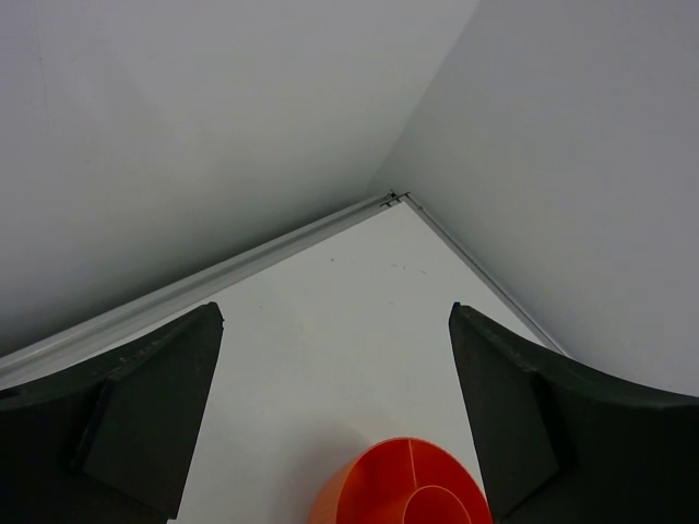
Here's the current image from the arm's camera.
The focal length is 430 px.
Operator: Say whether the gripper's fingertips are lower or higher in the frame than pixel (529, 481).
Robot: Higher
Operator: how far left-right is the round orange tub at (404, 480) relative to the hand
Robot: Right 50 mm
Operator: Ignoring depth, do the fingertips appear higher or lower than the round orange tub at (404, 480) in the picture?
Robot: Higher
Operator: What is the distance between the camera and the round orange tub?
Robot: 360 mm
